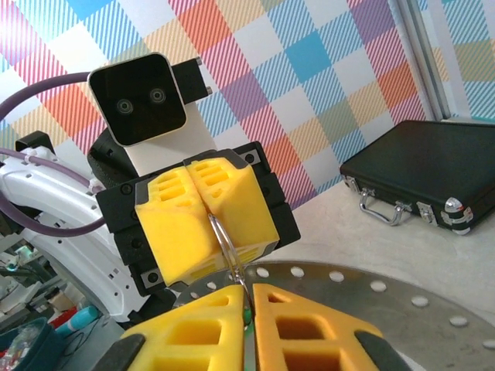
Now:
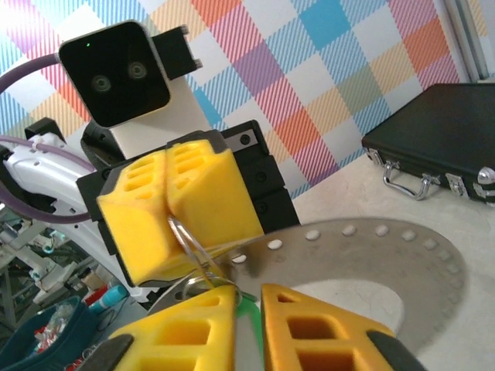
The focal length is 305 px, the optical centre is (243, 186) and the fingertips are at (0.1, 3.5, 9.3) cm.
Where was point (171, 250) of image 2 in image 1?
[213, 249]
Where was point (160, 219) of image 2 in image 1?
[204, 222]
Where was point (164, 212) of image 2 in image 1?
[206, 216]
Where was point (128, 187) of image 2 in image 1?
[162, 197]
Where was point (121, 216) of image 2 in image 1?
[161, 222]
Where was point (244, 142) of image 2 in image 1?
[249, 161]
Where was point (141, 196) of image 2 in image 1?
[182, 204]
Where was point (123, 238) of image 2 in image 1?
[159, 241]
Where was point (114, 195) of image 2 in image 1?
[150, 204]
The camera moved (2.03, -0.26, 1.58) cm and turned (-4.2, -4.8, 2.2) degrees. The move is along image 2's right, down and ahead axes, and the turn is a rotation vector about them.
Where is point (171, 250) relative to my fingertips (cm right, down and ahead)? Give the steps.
Match in image 1: (213, 249)
Lens distortion: small
With the camera's turn undone = (213, 249) rotated by (4.2, 4.8, -2.2) degrees = (241, 226)
Disparity in x = 241 - 171 = 70 px
Pixels from centre = 241 - 243 = -2 px
Depth = (focal length * move right - pixels from centre * move ahead) / disparity = (305 * 2.03 - (-2) * 1.58) / 70 = (619.15 - (-3.16)) / 70 = 622.31 / 70 = 8.9 cm
Right of the camera = (x - centre x) * depth / focal length = (171 - 243) * 8.9 / 305 = -2.1 cm
Down from the camera = (y - centre y) * depth / focal length = (250 - 186) * 8.9 / 305 = 1.9 cm
From the fingertips = (right, down, depth) - fingertips = (-2.1, 1.9, 8.9) - (0.1, 3.5, 9.3) = (-2.2, -1.6, -0.4) cm
Between the fingers? maybe
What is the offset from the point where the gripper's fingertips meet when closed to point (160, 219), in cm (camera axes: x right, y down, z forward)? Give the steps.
Match in image 1: (204, 222)
Lens distortion: small
With the camera's turn undone = (204, 222) rotated by (4.2, 4.8, -2.2) degrees = (231, 200)
Disparity in x = 231 - 160 = 71 px
Pixels from centre = 231 - 243 = -12 px
Depth = (focal length * move right - pixels from centre * move ahead) / disparity = (305 * 2.03 - (-12) * 1.58) / 71 = (619.15 - (-18.96)) / 71 = 638.11 / 71 = 9.0 cm
Right of the camera = (x - centre x) * depth / focal length = (160 - 243) * 9.0 / 305 = -2.4 cm
Down from the camera = (y - centre y) * depth / focal length = (219 - 186) * 9.0 / 305 = 1.0 cm
From the fingertips = (right, down, depth) - fingertips = (-2.4, 1.0, 9.0) - (0.1, 3.5, 9.3) = (-2.5, -2.5, -0.3) cm
Between the fingers? no
